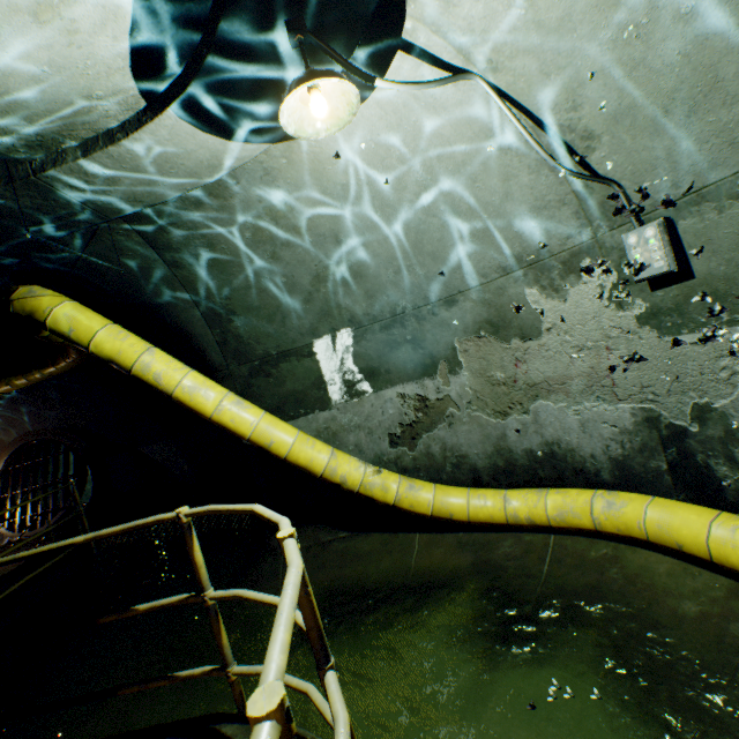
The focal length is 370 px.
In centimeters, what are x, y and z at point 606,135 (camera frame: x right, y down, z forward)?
(171, -169, 266)

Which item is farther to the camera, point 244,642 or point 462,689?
point 244,642

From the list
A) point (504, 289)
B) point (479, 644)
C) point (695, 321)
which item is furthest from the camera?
point (504, 289)

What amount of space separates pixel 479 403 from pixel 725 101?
323 cm

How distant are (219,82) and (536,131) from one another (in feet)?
7.63

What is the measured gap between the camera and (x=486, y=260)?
3.99 m

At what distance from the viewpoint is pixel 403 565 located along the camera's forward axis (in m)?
4.56

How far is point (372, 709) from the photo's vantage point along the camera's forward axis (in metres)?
3.05

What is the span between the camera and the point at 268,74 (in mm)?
2410

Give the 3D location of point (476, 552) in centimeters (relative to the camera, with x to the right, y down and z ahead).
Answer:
(124, 213, 430)

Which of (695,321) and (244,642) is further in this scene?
(244,642)

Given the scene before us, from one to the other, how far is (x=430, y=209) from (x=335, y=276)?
1435 millimetres

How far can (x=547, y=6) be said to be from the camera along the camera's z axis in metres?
2.19

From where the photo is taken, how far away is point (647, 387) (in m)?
3.26

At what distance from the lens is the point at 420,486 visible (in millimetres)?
4578

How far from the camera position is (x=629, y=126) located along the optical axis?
2.54 metres

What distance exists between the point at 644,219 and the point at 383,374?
10.4 ft

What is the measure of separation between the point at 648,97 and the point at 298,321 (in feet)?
13.1

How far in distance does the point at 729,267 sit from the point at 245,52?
3422 millimetres

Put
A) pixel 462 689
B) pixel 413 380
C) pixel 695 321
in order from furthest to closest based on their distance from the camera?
pixel 413 380
pixel 462 689
pixel 695 321

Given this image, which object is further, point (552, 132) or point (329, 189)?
point (329, 189)

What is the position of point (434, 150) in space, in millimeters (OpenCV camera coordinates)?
(587, -1970, 3326)

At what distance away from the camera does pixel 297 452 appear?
4.40 meters
